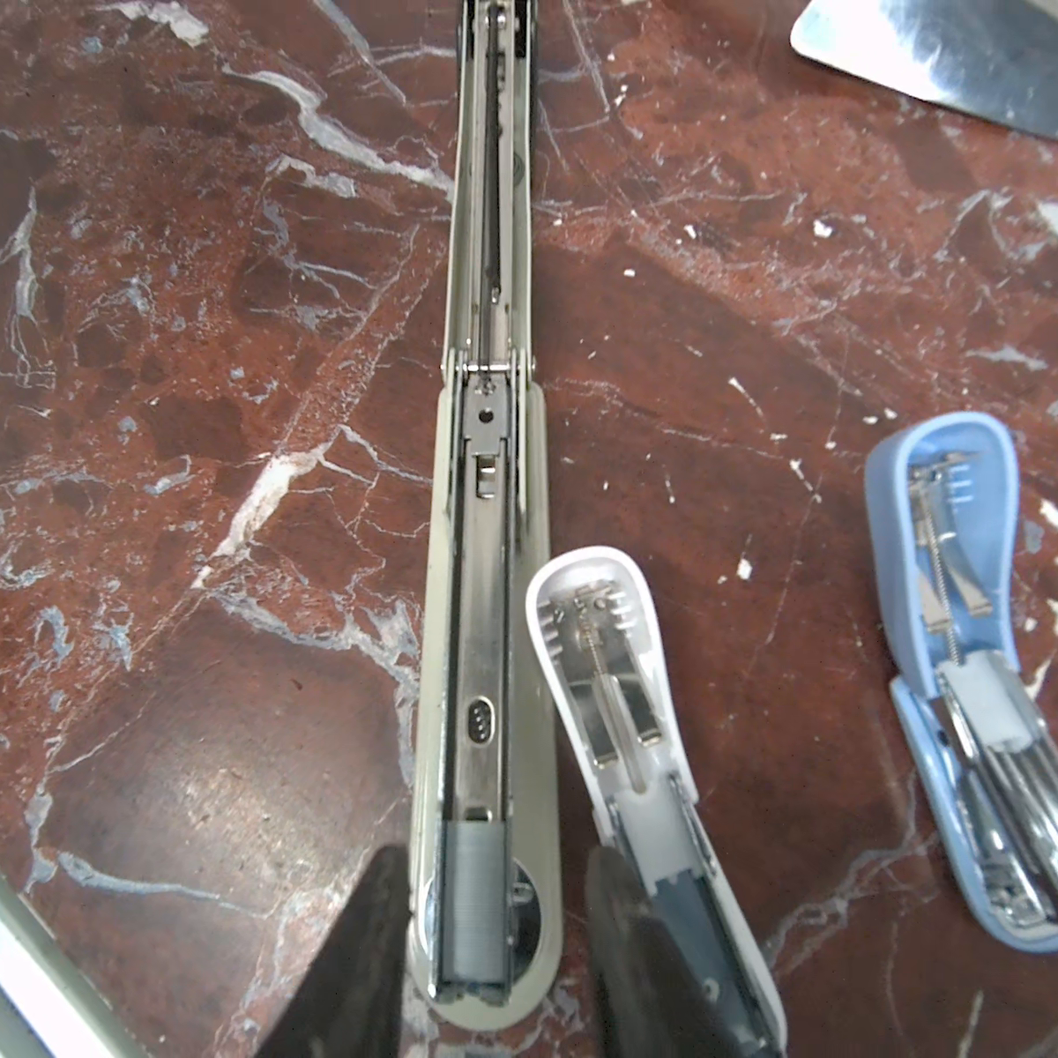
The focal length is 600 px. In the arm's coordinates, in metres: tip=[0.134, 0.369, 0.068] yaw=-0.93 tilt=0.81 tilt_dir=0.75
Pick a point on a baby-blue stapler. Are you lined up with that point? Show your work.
Baby-blue stapler: pixel (1049, 887)
Spot straight below the gripper: (507, 834)
Error right in the picture: about 0.114 m
Error up in the picture: about -0.008 m
Picture right, in the arm's axes = (cos(yaw), sin(yaw)) = (cos(-0.93), sin(-0.93)) = (0.598, -0.802)
Picture up, in the arm's axes = (-sin(yaw), cos(yaw)) = (0.802, 0.598)
Move = error right * picture right + error up * picture up = 0.114 * (0.598, -0.802) + (-0.008) * (0.802, 0.598) = (0.062, -0.096) m
Goal = tip + move = (0.134, 0.369) + (0.062, -0.096) = (0.196, 0.273) m
Length of the move = sqrt(0.062^2 + (-0.096)^2) = 0.114 m
Lined up (within 0.02 m)? 0.114 >= 0.02, so no
